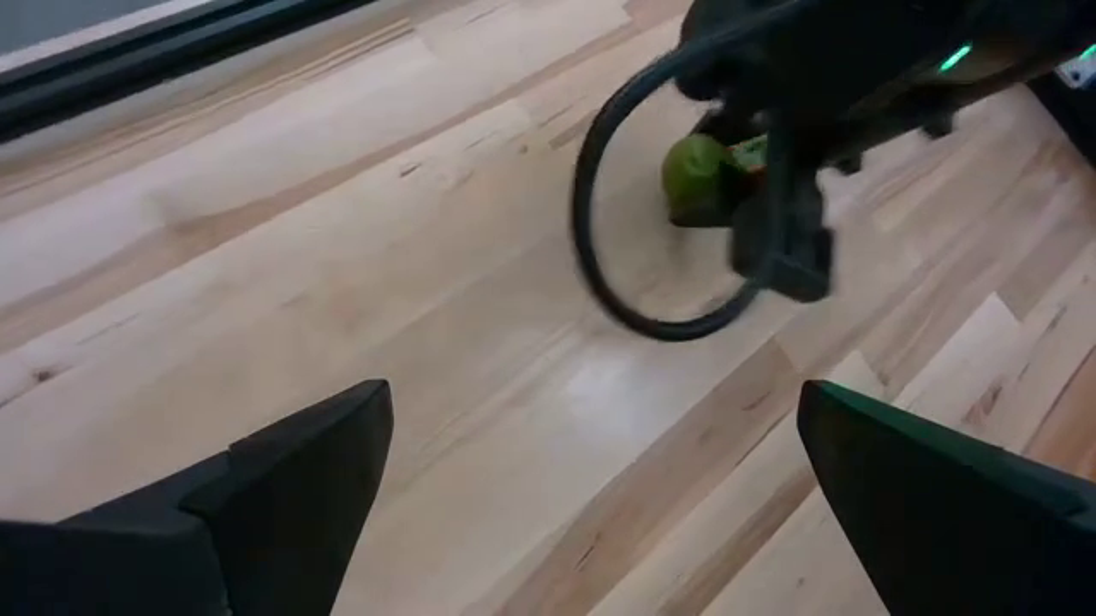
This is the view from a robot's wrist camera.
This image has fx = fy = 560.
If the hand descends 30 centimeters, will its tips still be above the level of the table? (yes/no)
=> No.
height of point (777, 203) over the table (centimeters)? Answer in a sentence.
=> Relative to the table, the height of point (777, 203) is 11.0 centimeters.
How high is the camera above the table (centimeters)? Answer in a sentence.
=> The lens's height over the table is 30.4 centimeters.
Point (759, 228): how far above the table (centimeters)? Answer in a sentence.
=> Relative to the table, the height of point (759, 228) is 10.5 centimeters.
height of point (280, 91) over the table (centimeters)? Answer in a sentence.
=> Measured up from the table, point (280, 91) is at 0.0 centimeters.
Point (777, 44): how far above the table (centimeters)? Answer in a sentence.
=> Measured up from the table, point (777, 44) is at 15.4 centimeters.
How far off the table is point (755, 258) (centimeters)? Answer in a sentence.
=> Relative to the table, the height of point (755, 258) is 10.5 centimeters.
